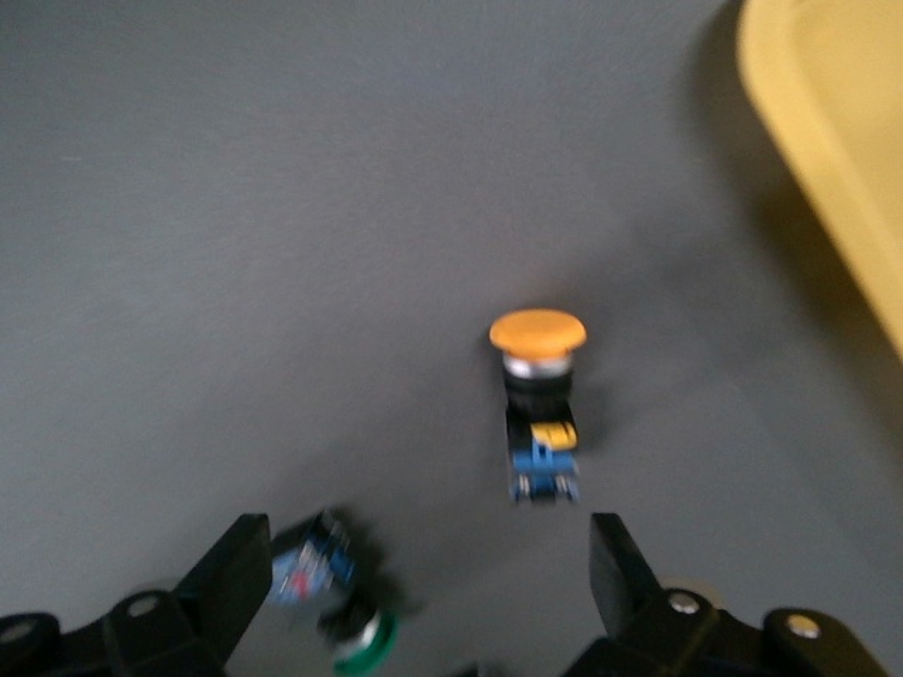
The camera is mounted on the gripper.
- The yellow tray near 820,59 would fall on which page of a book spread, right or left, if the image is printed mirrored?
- Left
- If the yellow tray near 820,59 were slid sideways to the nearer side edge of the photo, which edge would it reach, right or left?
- Right
